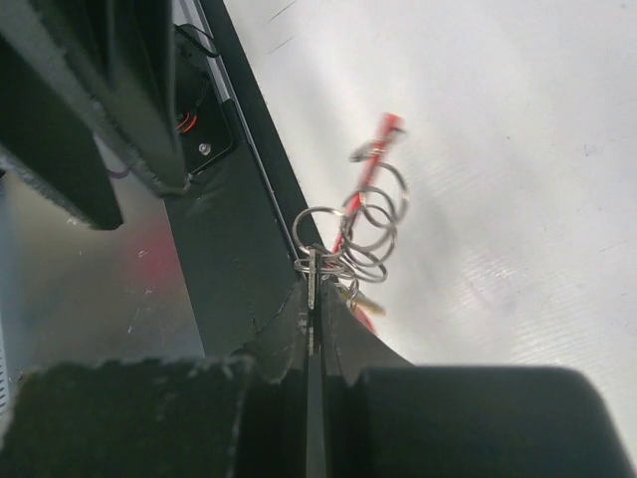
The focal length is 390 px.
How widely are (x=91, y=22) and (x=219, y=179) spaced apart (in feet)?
1.11

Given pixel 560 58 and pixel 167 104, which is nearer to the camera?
pixel 167 104

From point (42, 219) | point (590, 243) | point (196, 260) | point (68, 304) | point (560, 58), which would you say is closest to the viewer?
point (590, 243)

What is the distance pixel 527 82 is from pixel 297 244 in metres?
0.25

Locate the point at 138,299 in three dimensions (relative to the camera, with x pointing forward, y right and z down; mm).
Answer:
(454, -213, 65)

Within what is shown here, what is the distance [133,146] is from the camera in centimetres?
11.3

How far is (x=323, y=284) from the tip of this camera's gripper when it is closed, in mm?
13

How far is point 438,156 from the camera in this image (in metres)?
0.34

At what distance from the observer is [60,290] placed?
1.689 ft

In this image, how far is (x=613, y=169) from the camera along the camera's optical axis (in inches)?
11.38

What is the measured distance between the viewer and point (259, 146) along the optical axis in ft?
1.39

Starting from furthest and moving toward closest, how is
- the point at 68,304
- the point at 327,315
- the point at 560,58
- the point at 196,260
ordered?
the point at 68,304, the point at 196,260, the point at 560,58, the point at 327,315

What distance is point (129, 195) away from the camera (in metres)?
0.49

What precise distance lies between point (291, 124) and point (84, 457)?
0.41 metres

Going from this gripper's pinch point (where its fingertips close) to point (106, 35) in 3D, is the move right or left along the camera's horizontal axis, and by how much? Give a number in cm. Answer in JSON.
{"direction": "left", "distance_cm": 5.5}

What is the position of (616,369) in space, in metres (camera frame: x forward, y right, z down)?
(0.269, 0.208, 0.088)

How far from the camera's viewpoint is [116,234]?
0.49m

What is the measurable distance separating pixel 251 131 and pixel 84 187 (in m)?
0.32

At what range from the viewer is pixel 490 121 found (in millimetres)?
330

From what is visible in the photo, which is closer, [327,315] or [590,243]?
[327,315]

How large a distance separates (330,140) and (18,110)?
11.78 inches

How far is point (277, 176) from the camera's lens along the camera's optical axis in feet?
1.34

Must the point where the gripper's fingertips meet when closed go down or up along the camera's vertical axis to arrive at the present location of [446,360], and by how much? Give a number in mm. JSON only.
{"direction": "down", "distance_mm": 77}

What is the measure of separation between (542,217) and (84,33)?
1.029 feet

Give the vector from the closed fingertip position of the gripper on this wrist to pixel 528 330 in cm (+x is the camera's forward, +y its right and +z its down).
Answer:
(14.5, 16.0, 4.8)

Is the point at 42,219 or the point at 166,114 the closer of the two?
the point at 166,114

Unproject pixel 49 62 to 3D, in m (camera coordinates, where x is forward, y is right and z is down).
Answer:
(0.098, -0.069, -0.046)
